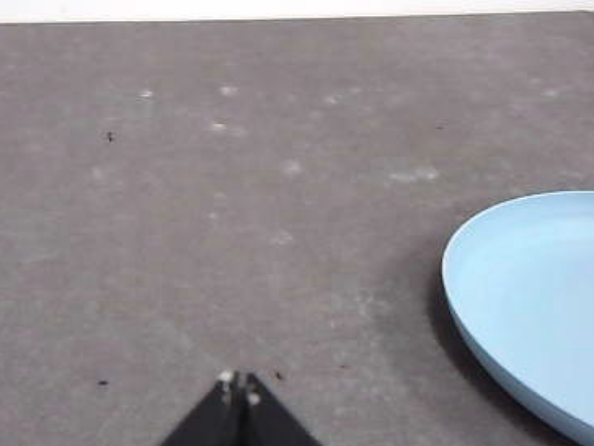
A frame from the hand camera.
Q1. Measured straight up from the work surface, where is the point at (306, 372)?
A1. It's 0.000 metres up.

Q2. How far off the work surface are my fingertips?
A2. I'd estimate 0.118 metres.

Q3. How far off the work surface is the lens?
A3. It's 0.212 metres up.

